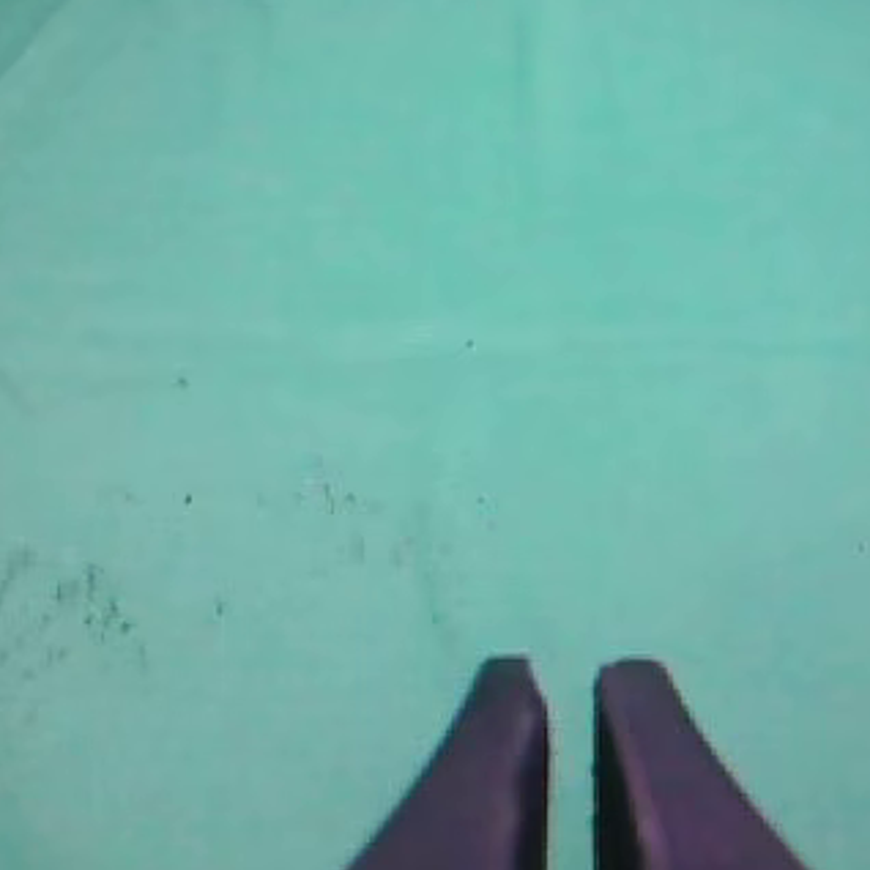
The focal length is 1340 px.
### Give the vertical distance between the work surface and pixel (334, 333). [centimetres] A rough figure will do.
0 cm

